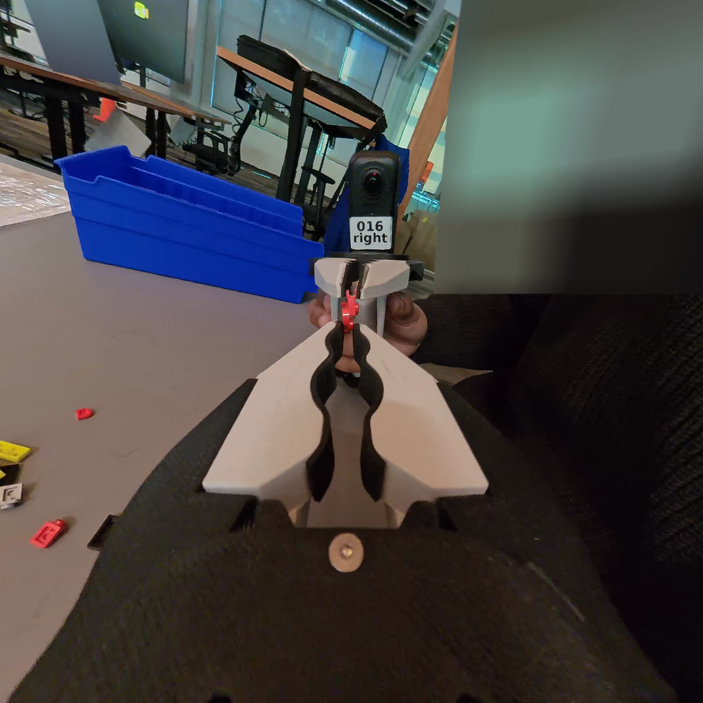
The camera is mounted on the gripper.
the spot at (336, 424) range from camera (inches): 11.3
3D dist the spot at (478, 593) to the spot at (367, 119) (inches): 68.1
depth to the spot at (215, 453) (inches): 2.8
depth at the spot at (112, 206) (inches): 12.6
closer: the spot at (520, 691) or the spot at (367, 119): spot at (520, 691)
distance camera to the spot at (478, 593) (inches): 1.8
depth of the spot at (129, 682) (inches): 1.5
